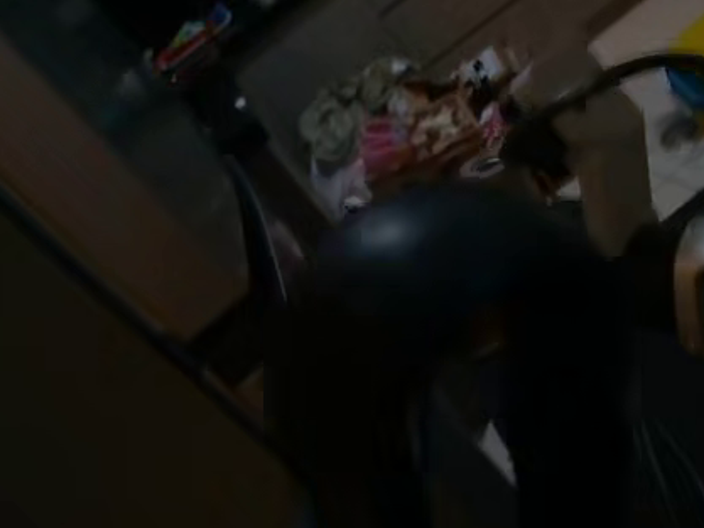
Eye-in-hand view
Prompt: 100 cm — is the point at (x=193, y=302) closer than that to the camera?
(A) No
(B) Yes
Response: (B) Yes

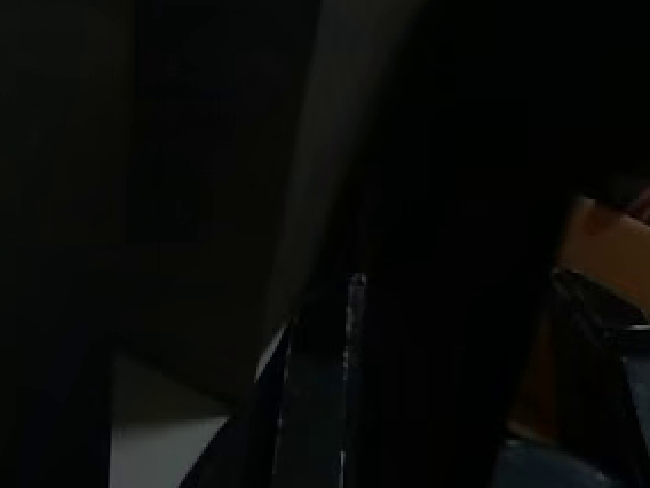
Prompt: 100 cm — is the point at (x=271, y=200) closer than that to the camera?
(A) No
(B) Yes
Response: (B) Yes

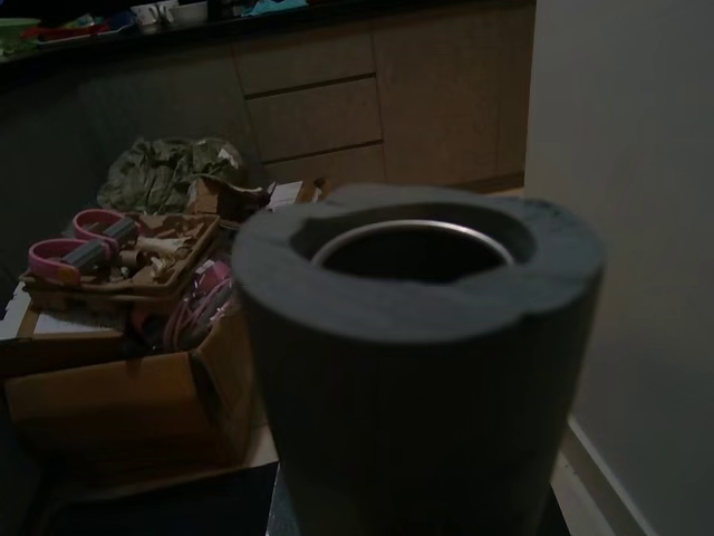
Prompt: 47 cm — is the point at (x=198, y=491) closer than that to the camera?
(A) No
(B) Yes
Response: (A) No

